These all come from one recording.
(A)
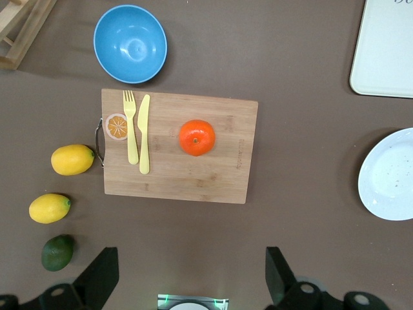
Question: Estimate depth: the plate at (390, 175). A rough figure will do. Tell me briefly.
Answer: 59 cm from the camera.

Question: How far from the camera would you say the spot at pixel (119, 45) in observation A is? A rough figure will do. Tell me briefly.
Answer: Close to 49 cm.

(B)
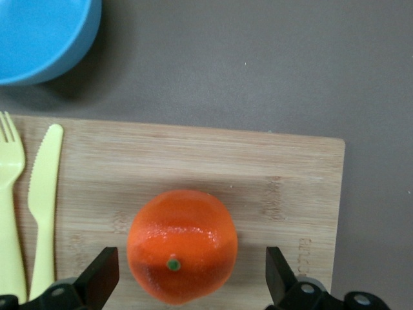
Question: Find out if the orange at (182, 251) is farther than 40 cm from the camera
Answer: No.

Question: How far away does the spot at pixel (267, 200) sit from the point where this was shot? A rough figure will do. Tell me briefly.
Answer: Close to 20 cm.

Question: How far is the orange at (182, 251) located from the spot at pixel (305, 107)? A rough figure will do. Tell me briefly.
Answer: About 15 cm.

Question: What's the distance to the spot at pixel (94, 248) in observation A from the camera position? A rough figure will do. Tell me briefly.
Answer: It's 63 cm away.

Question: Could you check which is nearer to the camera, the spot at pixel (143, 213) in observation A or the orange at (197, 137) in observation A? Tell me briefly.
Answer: The orange at (197, 137) in observation A is nearer.

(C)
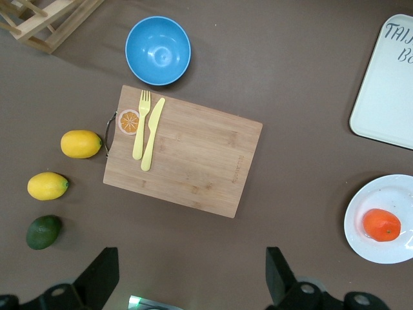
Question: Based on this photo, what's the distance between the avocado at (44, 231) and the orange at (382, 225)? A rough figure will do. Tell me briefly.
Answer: Around 78 cm, point to point.

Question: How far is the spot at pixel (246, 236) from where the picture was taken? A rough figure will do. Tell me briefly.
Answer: Its depth is about 63 cm.

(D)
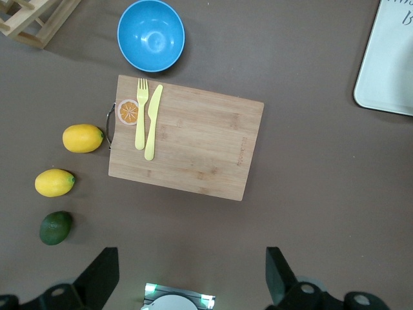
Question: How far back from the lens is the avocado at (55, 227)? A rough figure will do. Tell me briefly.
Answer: About 59 cm.

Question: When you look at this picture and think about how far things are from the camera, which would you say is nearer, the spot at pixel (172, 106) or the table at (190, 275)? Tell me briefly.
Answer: It looks like the spot at pixel (172, 106) is nearer.

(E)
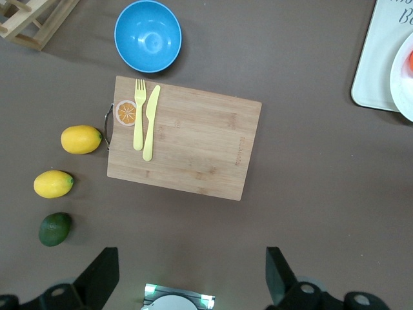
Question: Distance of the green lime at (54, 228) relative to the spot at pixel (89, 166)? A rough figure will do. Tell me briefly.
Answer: Approximately 17 cm.

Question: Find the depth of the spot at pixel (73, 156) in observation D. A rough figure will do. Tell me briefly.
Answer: 61 cm, roughly.

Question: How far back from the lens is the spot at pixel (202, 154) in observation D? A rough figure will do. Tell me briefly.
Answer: Its depth is about 58 cm.

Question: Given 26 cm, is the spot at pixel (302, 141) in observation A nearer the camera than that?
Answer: No.

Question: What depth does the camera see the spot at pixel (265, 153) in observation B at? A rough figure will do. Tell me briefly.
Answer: The camera is 20 cm from the spot at pixel (265, 153) in observation B.

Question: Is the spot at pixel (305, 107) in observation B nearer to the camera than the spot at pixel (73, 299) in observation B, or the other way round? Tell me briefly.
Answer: The spot at pixel (73, 299) in observation B is nearer.

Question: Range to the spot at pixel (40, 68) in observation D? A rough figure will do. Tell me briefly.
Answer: 56 cm from the camera.

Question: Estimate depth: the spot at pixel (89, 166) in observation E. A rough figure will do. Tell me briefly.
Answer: Approximately 61 cm.

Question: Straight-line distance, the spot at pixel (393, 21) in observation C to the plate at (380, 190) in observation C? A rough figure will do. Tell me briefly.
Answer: About 38 cm.

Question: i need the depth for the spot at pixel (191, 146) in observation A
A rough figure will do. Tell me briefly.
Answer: The camera is 49 cm from the spot at pixel (191, 146) in observation A.

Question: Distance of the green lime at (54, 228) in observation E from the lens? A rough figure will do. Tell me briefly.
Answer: Around 59 cm.

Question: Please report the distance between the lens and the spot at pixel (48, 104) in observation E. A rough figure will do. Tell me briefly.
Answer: The camera is 58 cm from the spot at pixel (48, 104) in observation E.

